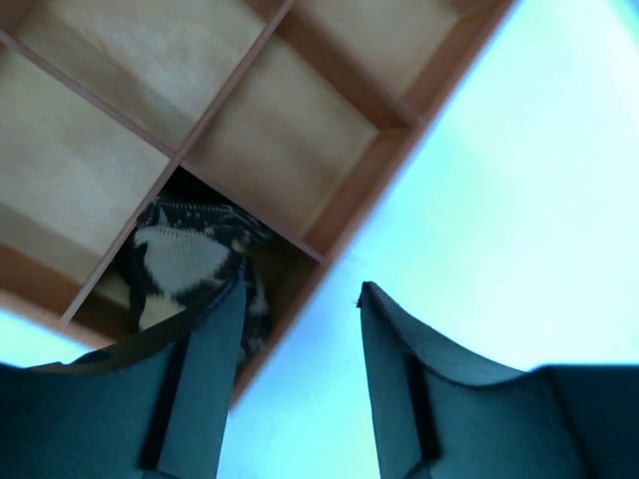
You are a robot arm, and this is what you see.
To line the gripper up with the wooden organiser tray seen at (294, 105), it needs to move 0.4 inches to the left.
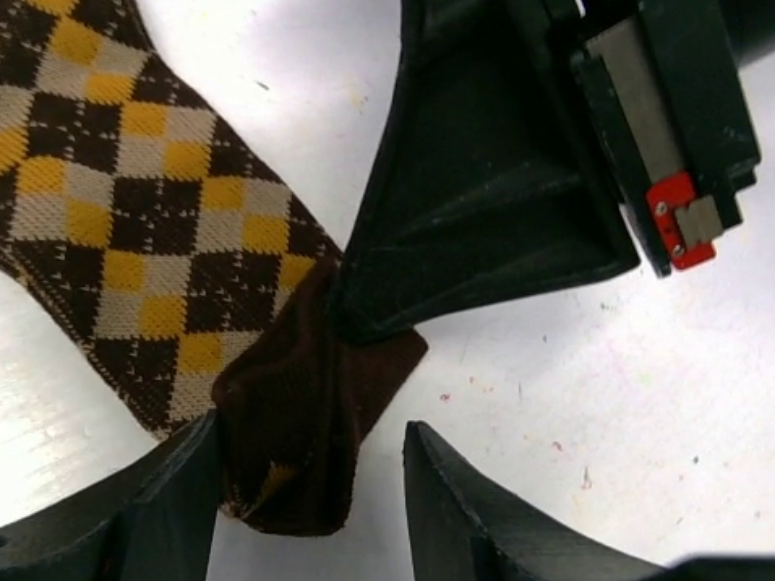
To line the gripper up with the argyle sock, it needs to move 3.5 inches to the left.
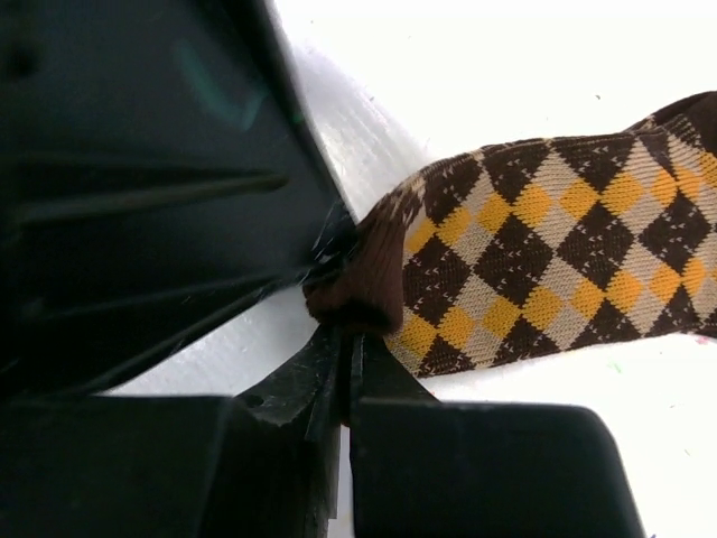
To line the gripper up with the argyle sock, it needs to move 2.4 inches to the right.
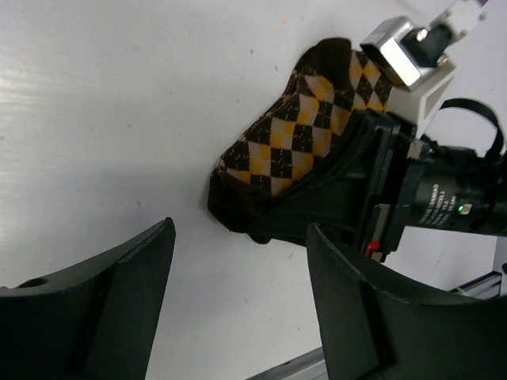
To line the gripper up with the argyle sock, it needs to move 3.1 inches to the right.
